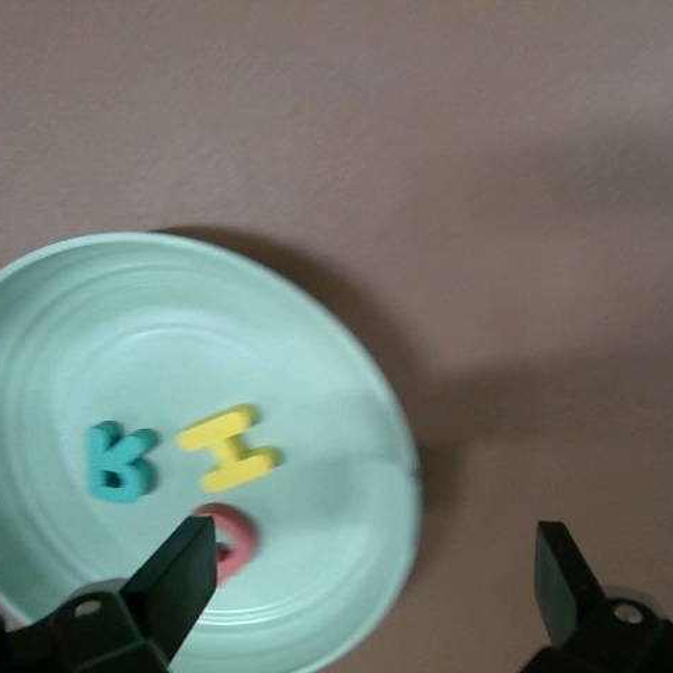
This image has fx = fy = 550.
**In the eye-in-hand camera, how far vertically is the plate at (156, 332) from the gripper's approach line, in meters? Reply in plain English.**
You need 0.061 metres up.

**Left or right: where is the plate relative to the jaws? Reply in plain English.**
That's left.

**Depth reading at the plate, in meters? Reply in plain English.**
About 0.218 metres.

